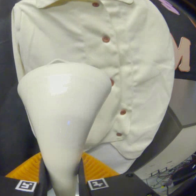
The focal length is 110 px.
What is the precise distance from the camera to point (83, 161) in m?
0.10

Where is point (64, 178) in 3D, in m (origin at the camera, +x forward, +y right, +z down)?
(0.088, -0.027, 0.101)

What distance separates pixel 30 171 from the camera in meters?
0.07

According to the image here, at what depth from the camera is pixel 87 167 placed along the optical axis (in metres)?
0.09

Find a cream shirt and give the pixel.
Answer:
[127,55]

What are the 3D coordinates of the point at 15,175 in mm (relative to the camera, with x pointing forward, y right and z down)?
(55, -66, 80)

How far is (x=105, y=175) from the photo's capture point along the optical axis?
0.08 m

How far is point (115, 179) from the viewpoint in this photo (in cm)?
6.6

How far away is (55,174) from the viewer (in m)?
0.09

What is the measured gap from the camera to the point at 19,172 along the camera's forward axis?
0.06m

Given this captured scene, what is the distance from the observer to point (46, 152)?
0.09m
